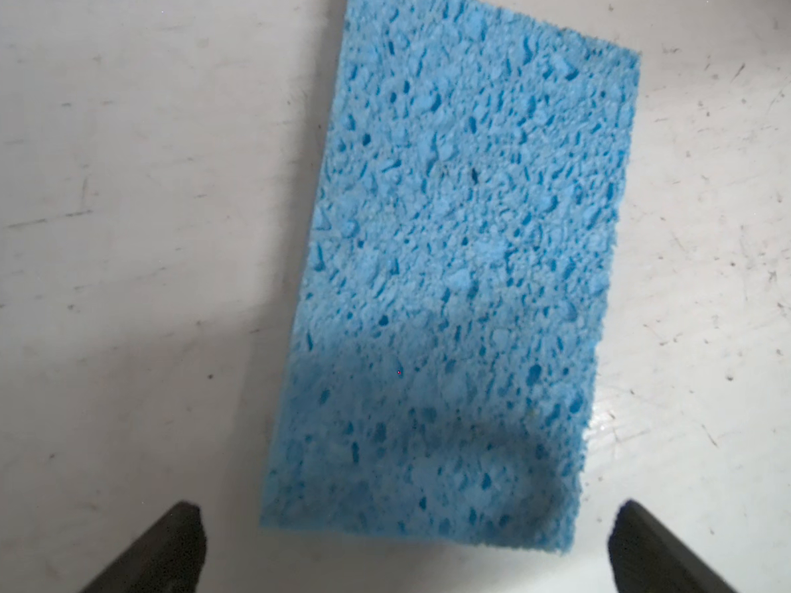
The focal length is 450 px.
Question: The placed blue sponge — how wide is it in reality? In inches, please.
Answer: 2.9

Question: What is the distance between the camera and the placed blue sponge? In inches, please.
Answer: 4.1

